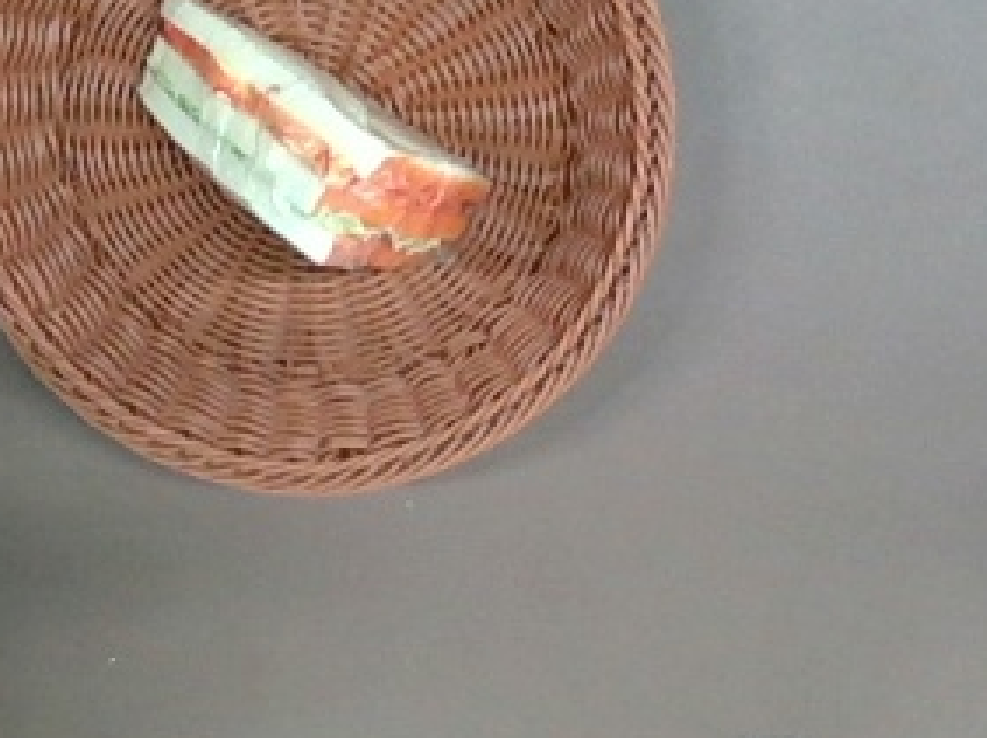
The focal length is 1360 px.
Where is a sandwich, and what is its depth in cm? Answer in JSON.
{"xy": [302, 134], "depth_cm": 48.2}
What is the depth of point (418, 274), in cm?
58.9
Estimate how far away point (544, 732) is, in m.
0.639
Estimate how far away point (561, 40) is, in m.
0.564
